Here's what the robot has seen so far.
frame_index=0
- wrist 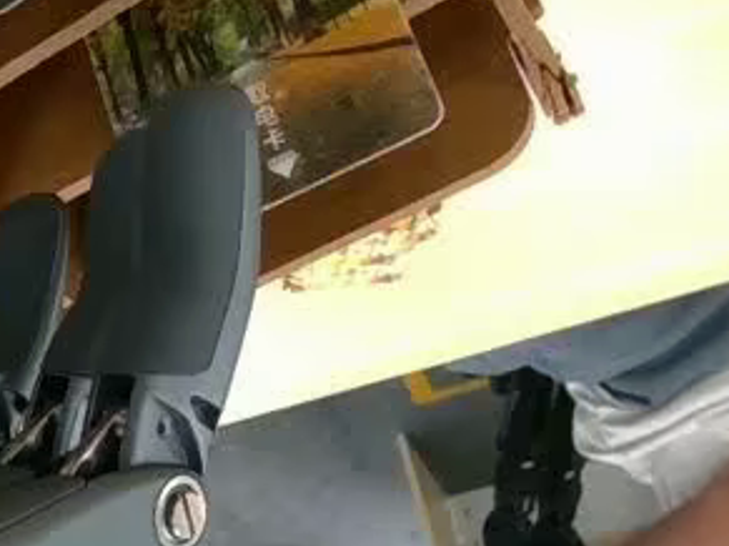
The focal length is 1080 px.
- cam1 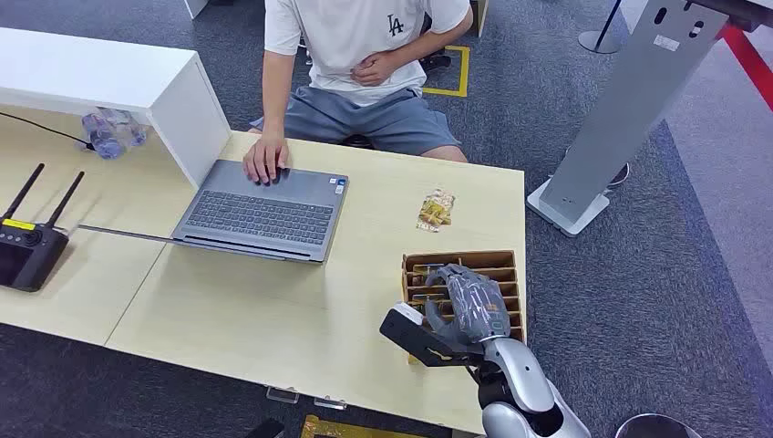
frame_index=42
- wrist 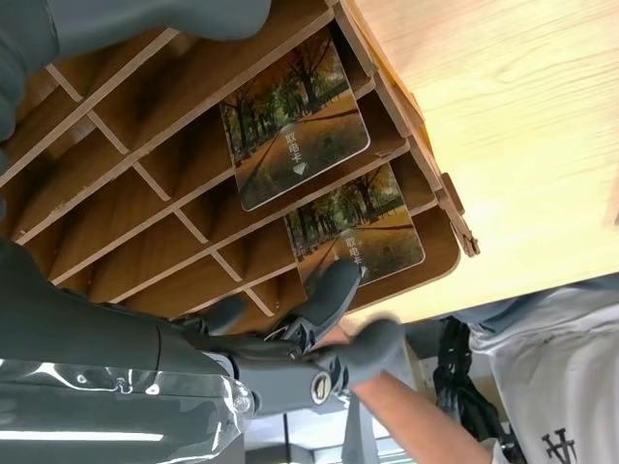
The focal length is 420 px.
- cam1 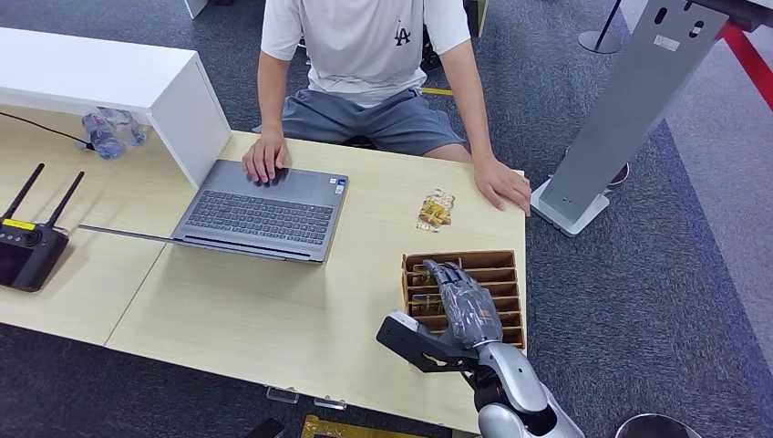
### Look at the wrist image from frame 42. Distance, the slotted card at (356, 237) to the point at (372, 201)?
1.5 centimeters

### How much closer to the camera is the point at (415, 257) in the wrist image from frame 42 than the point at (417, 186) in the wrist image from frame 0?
2.9 centimeters

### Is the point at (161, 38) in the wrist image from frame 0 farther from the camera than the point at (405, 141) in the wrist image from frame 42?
Yes

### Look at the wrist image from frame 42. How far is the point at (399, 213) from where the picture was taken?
15.0 centimeters

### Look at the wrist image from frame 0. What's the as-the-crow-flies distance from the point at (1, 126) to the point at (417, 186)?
7.4 centimeters

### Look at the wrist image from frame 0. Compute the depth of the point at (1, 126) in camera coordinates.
18.6 centimeters

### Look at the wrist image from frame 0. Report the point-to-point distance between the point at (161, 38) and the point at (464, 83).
4.8 centimeters

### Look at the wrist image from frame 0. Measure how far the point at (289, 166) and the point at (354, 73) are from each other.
1.6 centimeters

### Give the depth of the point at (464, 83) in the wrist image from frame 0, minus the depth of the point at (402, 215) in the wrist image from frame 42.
2.7 centimeters

